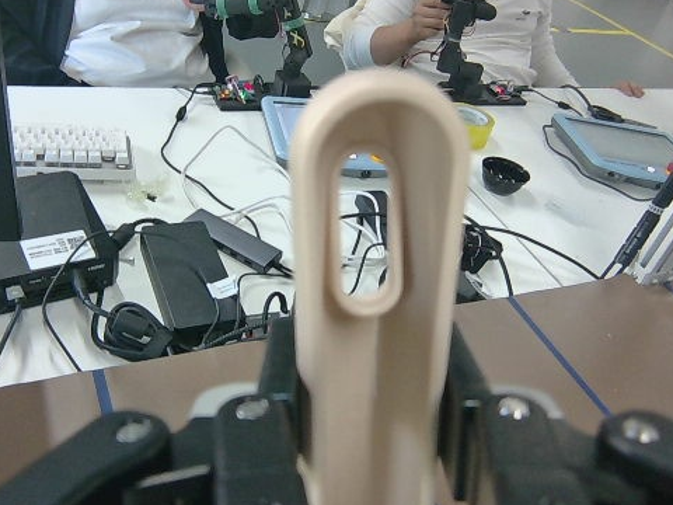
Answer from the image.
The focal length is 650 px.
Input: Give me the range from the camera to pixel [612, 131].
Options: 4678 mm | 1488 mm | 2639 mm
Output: 1488 mm
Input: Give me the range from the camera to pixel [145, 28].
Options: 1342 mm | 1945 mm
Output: 1342 mm
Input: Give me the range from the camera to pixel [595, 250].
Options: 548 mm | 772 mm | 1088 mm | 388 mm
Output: 1088 mm
